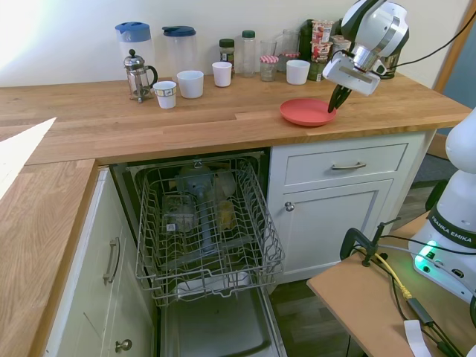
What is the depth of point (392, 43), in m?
0.762
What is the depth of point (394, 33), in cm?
75.0
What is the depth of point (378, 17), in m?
0.746
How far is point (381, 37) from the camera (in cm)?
76.0
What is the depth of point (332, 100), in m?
0.993
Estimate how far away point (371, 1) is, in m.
0.690
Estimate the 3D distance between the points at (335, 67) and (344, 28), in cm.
13.0
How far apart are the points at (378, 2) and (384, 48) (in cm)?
13.1
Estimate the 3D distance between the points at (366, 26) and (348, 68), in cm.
16.5
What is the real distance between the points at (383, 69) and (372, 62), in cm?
5.9
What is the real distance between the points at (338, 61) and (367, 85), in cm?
14.8
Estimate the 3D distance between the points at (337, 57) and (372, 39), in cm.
13.2
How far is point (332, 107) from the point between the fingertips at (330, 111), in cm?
2.3
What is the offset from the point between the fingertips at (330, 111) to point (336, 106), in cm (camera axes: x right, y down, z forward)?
1.4, -1.1, -2.1
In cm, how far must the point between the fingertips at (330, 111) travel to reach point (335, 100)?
4.7
